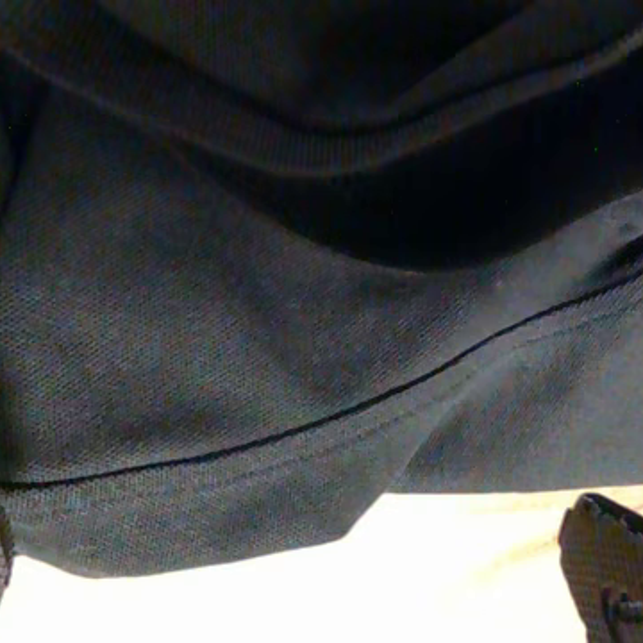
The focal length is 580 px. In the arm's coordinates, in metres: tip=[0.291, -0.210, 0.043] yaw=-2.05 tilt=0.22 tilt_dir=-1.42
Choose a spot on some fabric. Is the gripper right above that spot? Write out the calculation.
Fabric: pixel (267, 292)
Spot straight below the gripper: (254, 421)
Error right in the picture ≈ 0.004 m
Error up in the picture ≈ 0.028 m
Picture right, in the arm's axes = (cos(yaw), sin(yaw)) = (cos(-2.05), sin(-2.05)) = (-0.461, -0.887)
Picture up, in the arm's axes = (-sin(yaw), cos(yaw)) = (0.887, -0.461)
Move = error right * picture right + error up * picture up = 0.004 * (-0.461, -0.887) + 0.028 * (0.887, -0.461) = (0.023, -0.016) m
Goal = tip + move = (0.291, -0.210) + (0.023, -0.016) = (0.314, -0.226) m
Length of the move = sqrt(0.023^2 + (-0.016)^2) = 0.028 m
Lined up (within 0.02 m)? 0.028 >= 0.02, so no
